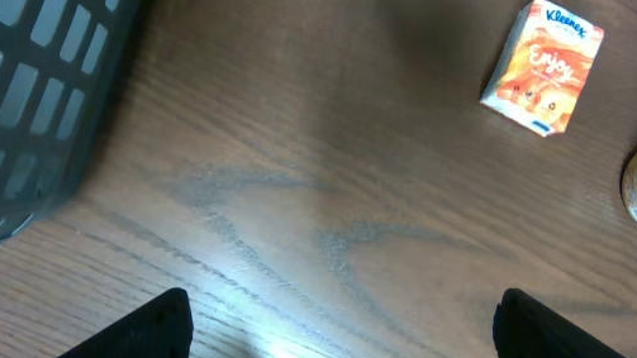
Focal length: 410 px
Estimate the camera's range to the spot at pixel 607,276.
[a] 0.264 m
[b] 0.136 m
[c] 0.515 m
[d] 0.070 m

a

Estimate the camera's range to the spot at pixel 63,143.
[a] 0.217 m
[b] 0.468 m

a

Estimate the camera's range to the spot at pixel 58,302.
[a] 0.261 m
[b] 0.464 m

a

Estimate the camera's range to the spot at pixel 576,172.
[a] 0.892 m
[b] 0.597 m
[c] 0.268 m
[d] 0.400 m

c

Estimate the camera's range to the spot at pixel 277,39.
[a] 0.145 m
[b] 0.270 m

b

